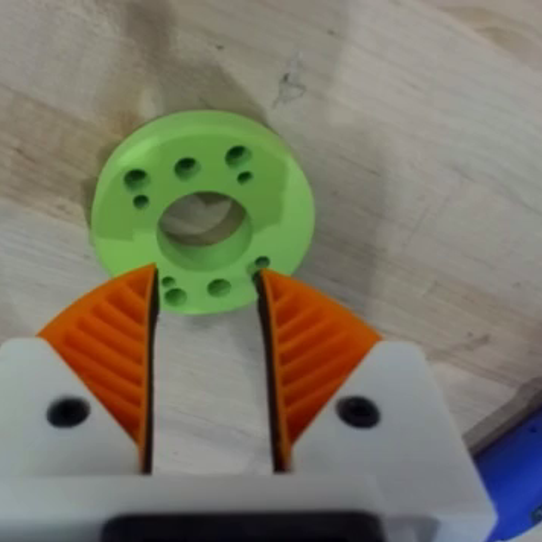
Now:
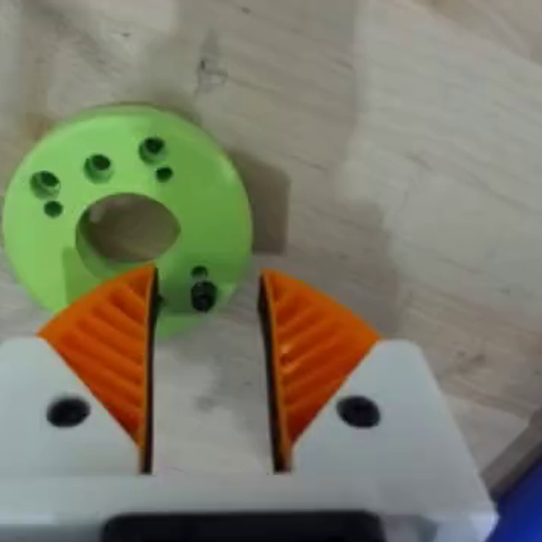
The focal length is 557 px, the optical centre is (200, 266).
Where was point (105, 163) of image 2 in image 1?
[192, 164]
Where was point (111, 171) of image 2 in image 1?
[198, 171]
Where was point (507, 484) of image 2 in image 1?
[490, 440]
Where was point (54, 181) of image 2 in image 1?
[140, 176]
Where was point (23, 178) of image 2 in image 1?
[118, 174]
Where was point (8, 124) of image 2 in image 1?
[99, 118]
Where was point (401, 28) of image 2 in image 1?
[466, 57]
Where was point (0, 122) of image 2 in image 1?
[93, 117]
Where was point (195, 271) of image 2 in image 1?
[258, 261]
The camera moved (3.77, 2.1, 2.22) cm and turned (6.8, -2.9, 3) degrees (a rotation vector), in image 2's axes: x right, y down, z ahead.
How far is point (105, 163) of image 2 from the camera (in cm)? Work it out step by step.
Same point in image 1: (192, 164)
Lens distortion: small
Corrected for the turn = (192, 164) rotated by (-6.8, 2.9, -3) degrees = (217, 231)
Disparity in x = 217 - 105 = 112 px
Pixels from centre = 217 - 200 = 17 px
Depth = (focal length × move right - pixels from centre × move ahead) / disparity = (557 × 3.77 - 17 × 2.22) / 112 = (2099.89 - 37.74) / 112 = 2062.15 / 112 = 18.4 cm
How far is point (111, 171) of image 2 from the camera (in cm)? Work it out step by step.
Same point in image 1: (198, 171)
Lens distortion: small
Corrected for the turn = (198, 171) rotated by (-6.8, 2.9, -3) degrees = (223, 237)
Disparity in x = 223 - 111 = 112 px
Pixels from centre = 223 - 200 = 23 px
Depth = (focal length × move right - pixels from centre × move ahead) / disparity = (557 × 3.77 - 23 × 2.22) / 112 = (2099.89 - 51.06) / 112 = 2048.83 / 112 = 18.3 cm
